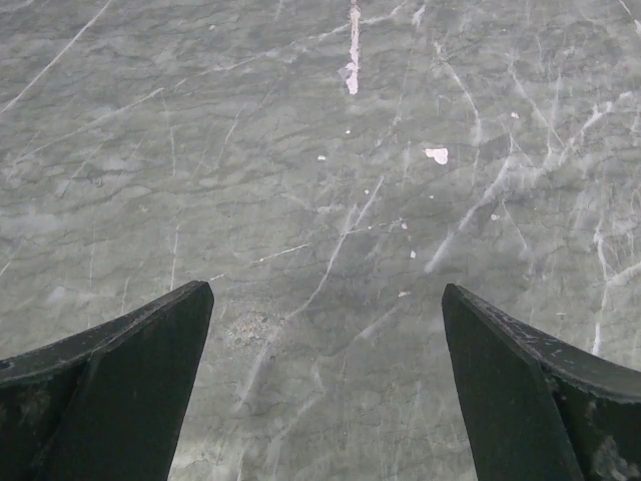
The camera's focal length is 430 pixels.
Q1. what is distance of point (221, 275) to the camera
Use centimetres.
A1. It's about 21.2 cm away.

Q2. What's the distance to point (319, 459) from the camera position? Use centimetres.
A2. Maybe 17.1 cm.

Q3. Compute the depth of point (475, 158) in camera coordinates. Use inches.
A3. That's 9.1 in.

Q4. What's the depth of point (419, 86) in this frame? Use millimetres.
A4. Depth: 257 mm.

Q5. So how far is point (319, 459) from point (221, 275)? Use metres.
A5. Somewhere around 0.094 m.

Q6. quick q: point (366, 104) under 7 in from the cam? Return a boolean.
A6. false

